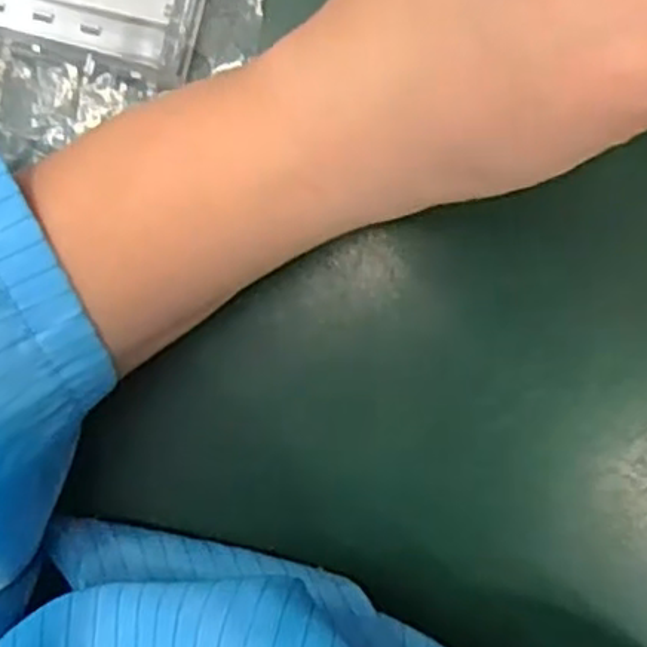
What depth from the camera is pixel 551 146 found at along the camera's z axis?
144mm

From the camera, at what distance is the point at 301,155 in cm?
15.8

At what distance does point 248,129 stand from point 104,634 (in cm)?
11.3

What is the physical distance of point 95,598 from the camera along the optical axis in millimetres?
202

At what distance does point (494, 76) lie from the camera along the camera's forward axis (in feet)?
0.454

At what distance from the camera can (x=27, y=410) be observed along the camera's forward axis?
0.606ft

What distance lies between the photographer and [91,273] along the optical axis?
17.4 cm

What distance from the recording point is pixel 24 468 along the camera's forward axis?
200mm

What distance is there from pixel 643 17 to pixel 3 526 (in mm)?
166

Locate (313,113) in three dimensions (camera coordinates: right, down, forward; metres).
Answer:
(-0.002, -0.037, 0.155)

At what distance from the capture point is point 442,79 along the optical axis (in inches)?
5.57

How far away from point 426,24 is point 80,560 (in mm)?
164

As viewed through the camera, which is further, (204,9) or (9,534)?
(204,9)

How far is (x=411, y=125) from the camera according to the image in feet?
0.484

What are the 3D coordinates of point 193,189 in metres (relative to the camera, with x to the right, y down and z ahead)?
(-0.024, -0.025, 0.166)

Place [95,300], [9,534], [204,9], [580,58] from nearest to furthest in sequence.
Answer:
1. [580,58]
2. [95,300]
3. [9,534]
4. [204,9]

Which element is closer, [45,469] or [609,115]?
[609,115]

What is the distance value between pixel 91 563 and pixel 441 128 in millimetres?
151

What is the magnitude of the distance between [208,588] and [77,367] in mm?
67

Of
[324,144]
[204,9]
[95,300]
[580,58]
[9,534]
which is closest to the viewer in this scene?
[580,58]

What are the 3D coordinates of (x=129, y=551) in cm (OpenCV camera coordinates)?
(-5.0, 5.9, 23.7)

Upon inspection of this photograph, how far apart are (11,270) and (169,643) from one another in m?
0.090

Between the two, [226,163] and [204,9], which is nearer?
[226,163]
